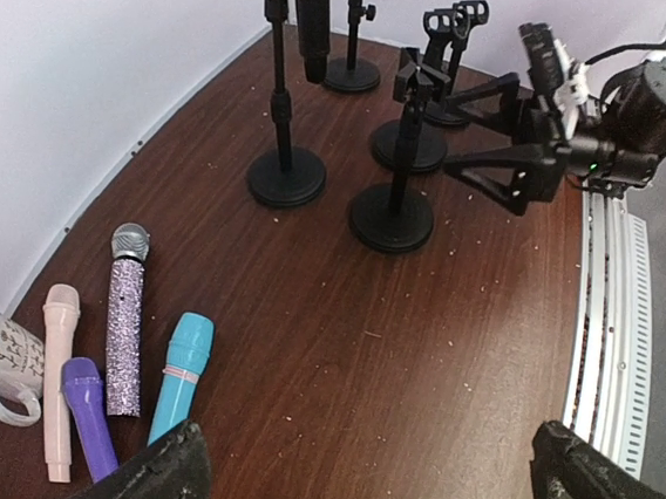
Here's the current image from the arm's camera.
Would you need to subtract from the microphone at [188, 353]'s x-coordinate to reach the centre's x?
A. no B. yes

A

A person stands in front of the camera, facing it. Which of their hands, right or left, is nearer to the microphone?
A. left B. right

B

